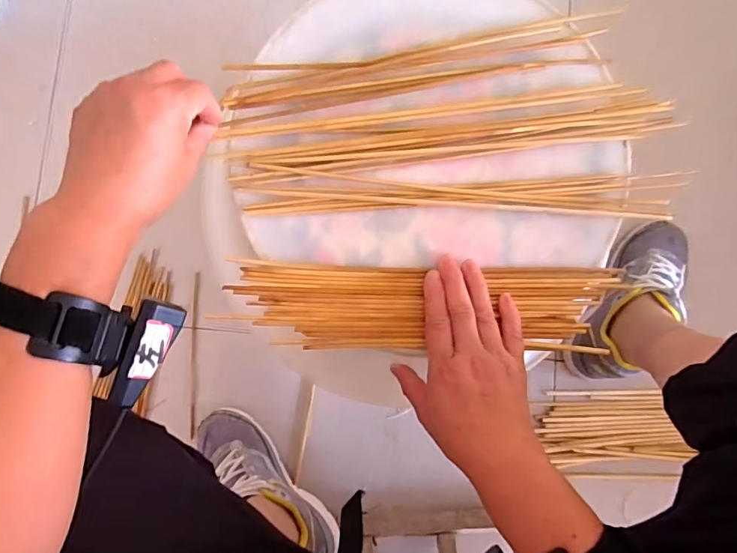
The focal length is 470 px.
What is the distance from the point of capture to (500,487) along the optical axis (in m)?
0.330

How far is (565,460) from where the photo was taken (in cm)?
68.1

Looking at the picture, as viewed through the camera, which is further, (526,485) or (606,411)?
(606,411)

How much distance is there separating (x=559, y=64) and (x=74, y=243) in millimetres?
398

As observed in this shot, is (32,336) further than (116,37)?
No

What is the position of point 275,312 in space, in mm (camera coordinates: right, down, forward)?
(-76, 29, 375)

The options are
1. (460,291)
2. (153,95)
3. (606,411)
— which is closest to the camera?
(153,95)

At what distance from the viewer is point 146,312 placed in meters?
0.291

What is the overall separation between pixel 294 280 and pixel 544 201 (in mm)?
219

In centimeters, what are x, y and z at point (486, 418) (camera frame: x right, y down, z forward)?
(8.6, 10.4, 34.7)

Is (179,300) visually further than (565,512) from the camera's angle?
Yes

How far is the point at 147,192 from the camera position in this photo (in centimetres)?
27.5

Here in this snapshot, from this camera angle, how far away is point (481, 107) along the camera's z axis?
40.4 cm

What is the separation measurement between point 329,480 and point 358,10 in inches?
23.35

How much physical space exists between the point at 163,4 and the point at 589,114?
672mm

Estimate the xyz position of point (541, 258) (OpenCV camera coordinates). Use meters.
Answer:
(0.145, -0.015, 0.399)

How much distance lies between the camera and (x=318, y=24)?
40.4 cm

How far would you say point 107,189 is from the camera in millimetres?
262

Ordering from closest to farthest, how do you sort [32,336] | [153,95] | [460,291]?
[32,336] < [153,95] < [460,291]

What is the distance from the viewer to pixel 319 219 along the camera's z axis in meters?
0.392

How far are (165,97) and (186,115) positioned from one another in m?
0.017

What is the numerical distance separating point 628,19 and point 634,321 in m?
0.698

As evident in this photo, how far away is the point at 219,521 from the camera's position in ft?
1.292
